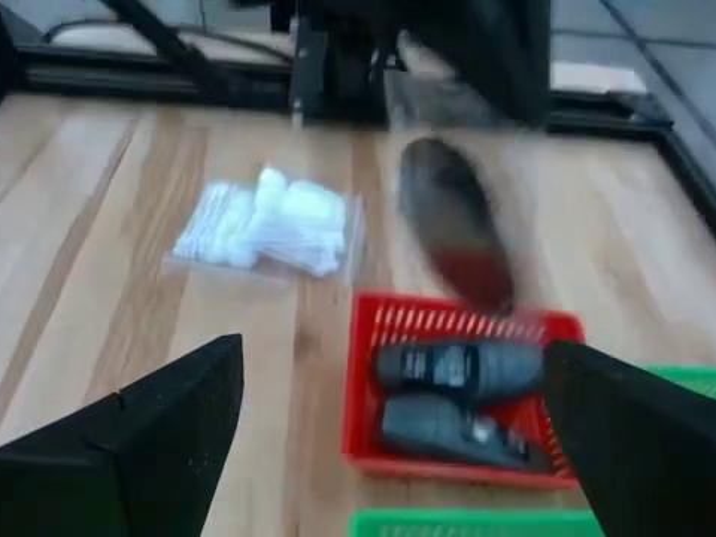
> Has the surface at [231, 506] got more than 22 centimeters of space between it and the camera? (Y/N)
Y
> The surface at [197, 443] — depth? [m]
0.081 meters
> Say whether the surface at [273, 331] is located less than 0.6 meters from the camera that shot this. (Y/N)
Y
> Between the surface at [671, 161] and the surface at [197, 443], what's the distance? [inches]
24.1 inches
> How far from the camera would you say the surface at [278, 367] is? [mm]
339 millimeters
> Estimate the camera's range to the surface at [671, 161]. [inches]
21.3 inches
